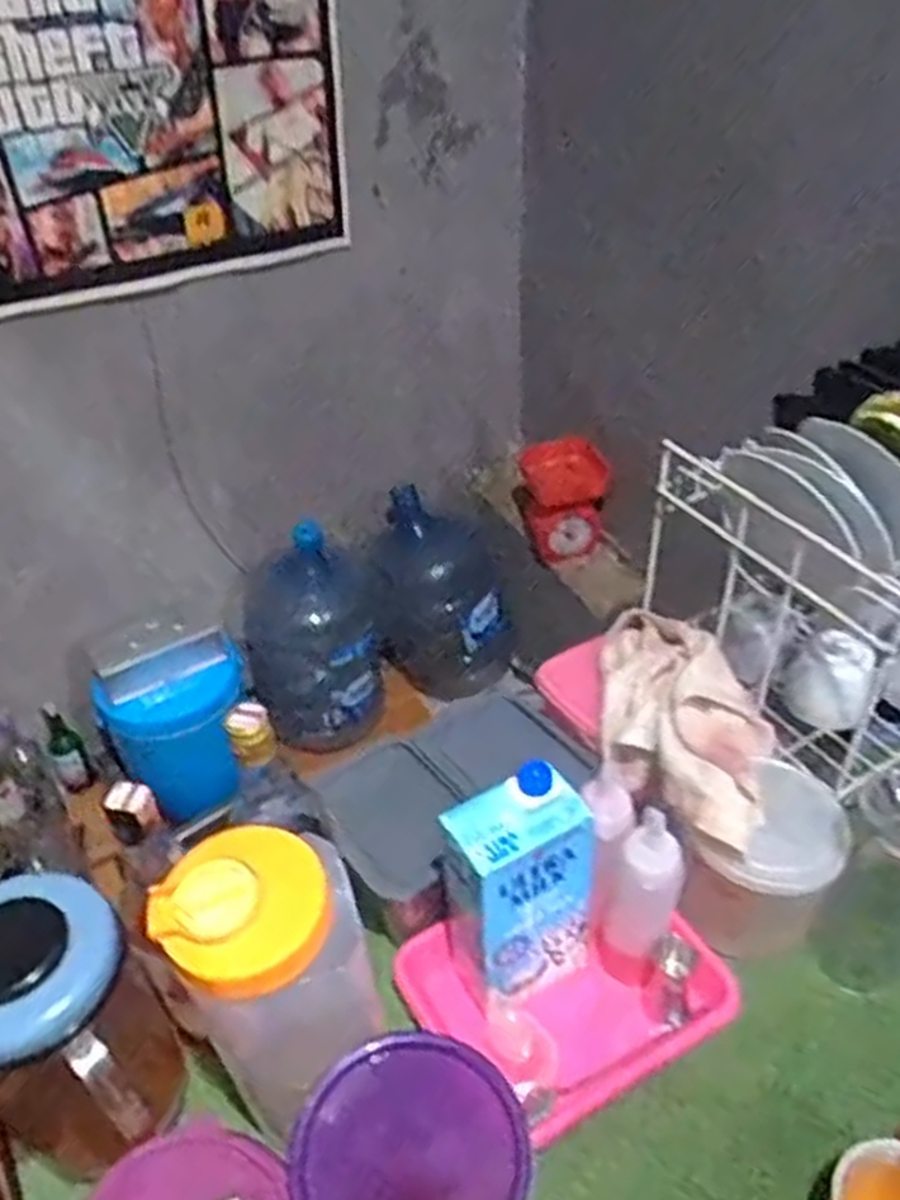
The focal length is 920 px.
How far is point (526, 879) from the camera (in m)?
0.66
